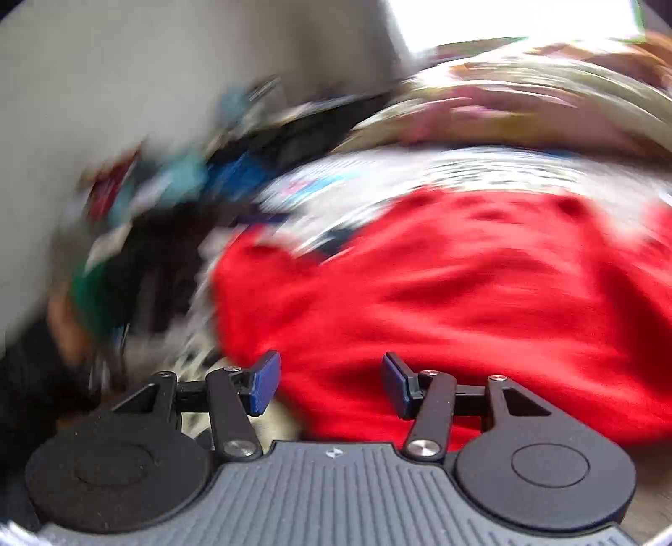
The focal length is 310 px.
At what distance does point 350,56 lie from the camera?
1.715 m

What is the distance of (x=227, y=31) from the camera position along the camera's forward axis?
1.469 metres

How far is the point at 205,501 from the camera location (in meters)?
0.042

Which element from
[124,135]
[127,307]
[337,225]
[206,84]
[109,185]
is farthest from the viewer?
[206,84]

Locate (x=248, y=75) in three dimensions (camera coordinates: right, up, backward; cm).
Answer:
(-55.7, 138.1, -168.1)

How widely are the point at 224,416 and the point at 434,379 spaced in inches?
2.42

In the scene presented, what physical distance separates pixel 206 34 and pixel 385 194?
1912 millimetres

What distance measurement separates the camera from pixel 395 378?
0.342ft

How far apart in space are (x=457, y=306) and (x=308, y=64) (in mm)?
2411

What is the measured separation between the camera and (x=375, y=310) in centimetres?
24.2

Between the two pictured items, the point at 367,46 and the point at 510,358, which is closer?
the point at 510,358

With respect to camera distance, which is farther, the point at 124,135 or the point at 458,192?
the point at 124,135

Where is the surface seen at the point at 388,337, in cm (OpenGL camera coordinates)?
(3.9, -3.7, -21.5)

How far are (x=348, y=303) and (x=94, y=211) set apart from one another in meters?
1.180

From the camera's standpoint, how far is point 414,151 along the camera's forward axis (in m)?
0.761

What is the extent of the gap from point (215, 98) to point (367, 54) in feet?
3.342

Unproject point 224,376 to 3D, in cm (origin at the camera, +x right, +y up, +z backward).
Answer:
(-3.3, -2.8, -8.8)

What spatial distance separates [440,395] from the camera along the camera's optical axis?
79 mm

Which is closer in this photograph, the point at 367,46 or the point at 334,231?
the point at 334,231

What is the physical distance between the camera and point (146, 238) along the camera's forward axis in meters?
0.222

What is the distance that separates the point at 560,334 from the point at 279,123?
139.5 centimetres

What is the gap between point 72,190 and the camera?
3.802ft

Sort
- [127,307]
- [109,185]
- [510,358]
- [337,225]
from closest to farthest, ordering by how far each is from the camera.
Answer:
[510,358] < [127,307] < [337,225] < [109,185]
